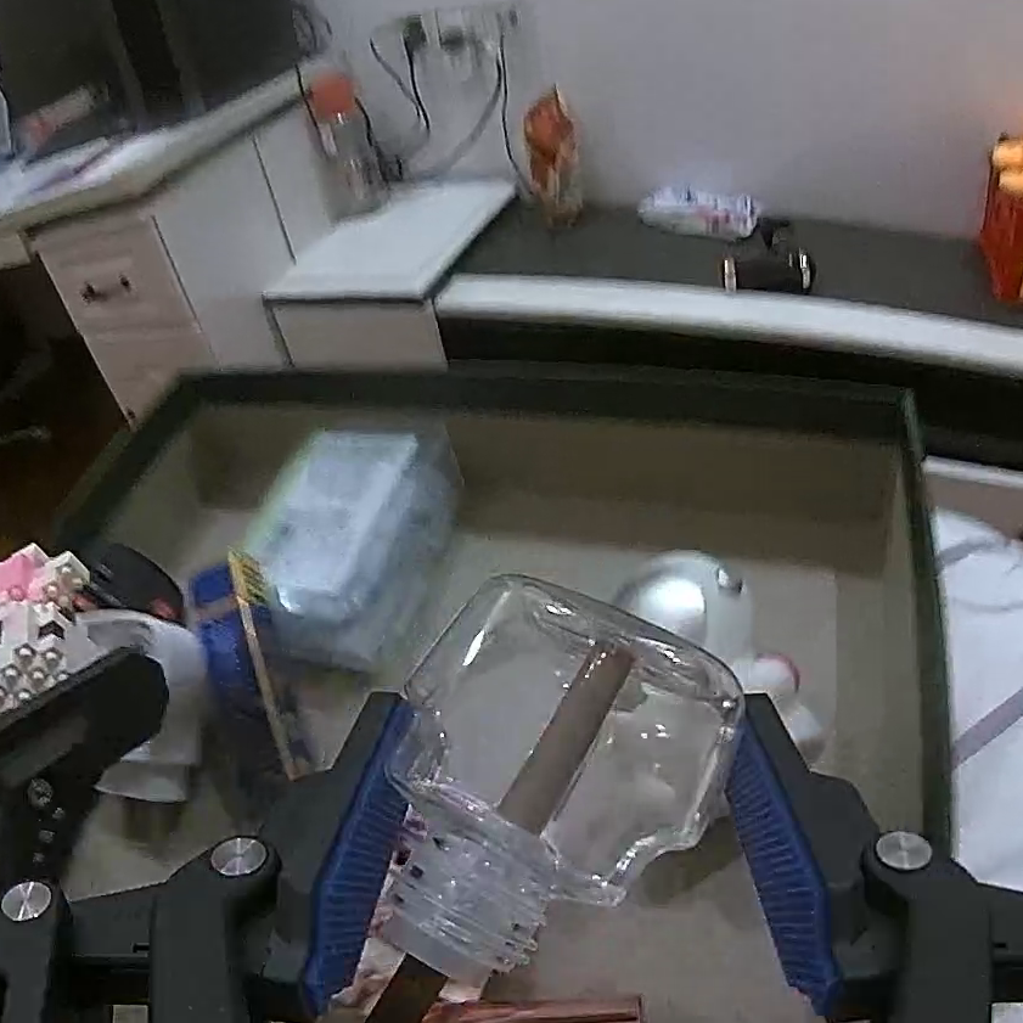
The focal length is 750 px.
Would it be incorrect to say the plastic-wrapped packet at 360,532 sits farther from the lens than the brown tube?
Answer:
No
If I exchange the positions of the brown tube and the plastic-wrapped packet at 360,532, which way does the plastic-wrapped packet at 360,532 travel in this photo, left or right?
Answer:
Right
On a slide of this picture viewed from its reverse side, which way from the brown tube is the plastic-wrapped packet at 360,532, left or right?
Answer:
Right
Someone says the plastic-wrapped packet at 360,532 is farther from the camera than the brown tube. Are they right?
Answer:
Yes
